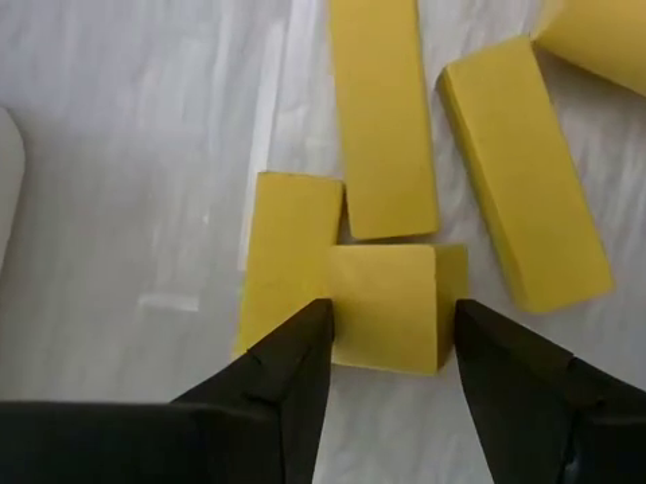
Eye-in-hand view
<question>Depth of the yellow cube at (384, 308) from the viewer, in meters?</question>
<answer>0.102</answer>
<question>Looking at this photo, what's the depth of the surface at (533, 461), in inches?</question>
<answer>2.6</answer>
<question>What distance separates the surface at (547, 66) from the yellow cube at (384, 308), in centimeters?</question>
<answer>8.8</answer>
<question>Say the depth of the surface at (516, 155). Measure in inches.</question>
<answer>4.4</answer>
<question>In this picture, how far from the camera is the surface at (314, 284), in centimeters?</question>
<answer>11.4</answer>
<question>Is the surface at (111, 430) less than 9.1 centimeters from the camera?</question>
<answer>yep</answer>
